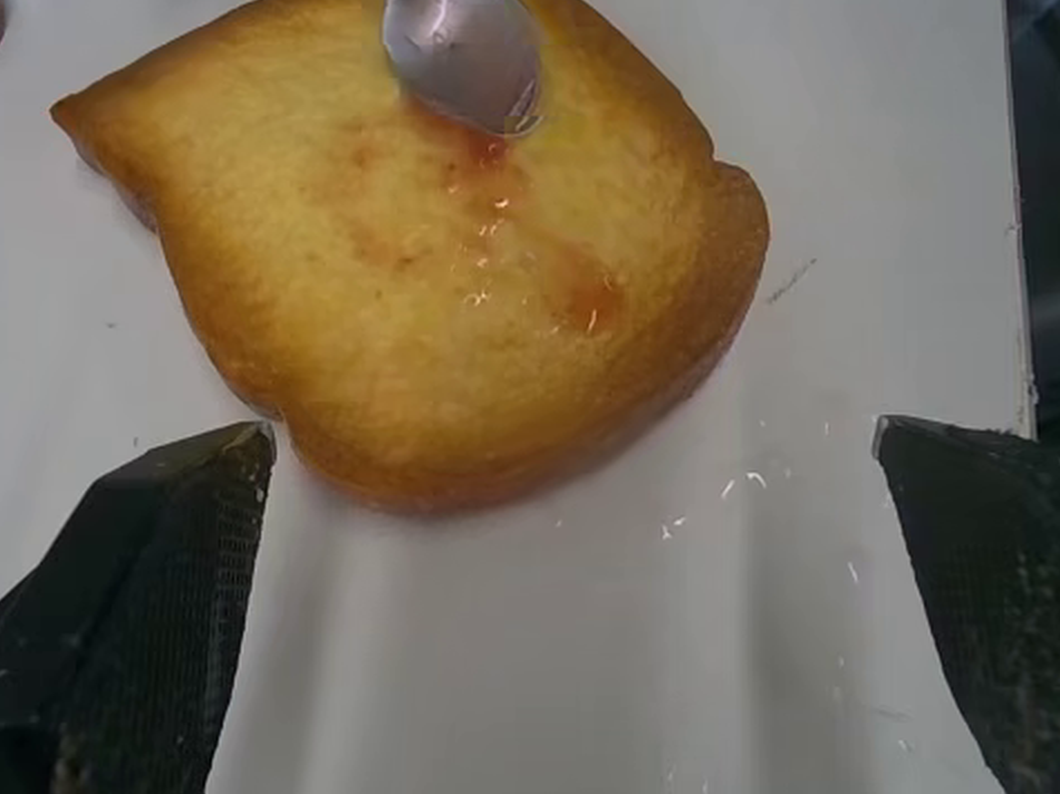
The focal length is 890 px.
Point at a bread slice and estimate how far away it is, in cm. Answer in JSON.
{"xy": [463, 311], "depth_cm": 15.6}
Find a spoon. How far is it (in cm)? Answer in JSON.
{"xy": [456, 32], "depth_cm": 16.4}
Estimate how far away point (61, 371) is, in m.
0.183
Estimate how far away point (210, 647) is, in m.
0.082
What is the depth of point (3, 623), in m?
0.063
